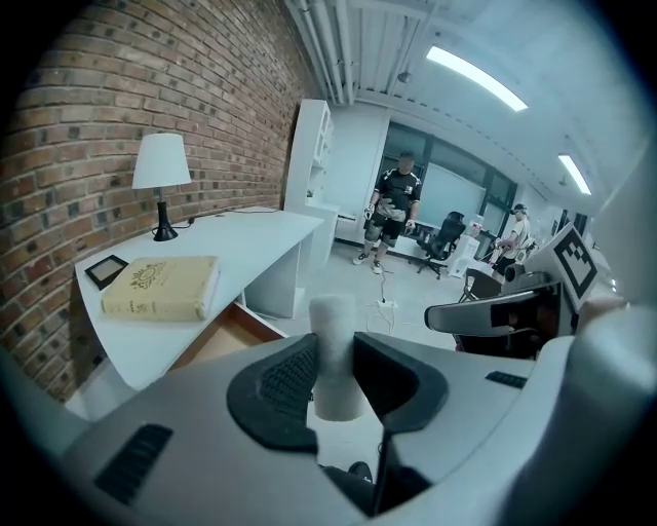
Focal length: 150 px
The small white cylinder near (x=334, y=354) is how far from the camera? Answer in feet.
about 0.3 feet
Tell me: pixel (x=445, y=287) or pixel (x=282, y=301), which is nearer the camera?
pixel (x=282, y=301)
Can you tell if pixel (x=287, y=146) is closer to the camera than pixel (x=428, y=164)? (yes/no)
yes
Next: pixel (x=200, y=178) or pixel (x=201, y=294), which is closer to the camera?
pixel (x=201, y=294)
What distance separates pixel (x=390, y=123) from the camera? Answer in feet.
about 7.7 feet
